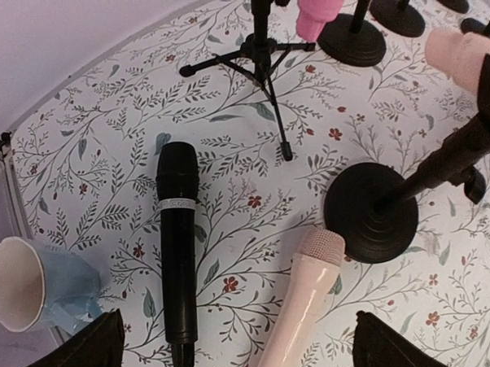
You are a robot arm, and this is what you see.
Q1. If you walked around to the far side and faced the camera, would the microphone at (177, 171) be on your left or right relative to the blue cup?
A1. Left

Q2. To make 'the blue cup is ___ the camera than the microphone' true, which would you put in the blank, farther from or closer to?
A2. Closer to

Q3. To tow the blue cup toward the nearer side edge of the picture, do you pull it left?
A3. Yes

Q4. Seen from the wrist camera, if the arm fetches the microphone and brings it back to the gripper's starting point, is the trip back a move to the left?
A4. No

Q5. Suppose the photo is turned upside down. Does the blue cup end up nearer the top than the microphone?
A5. Yes

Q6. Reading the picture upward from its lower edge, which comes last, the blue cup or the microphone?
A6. The microphone

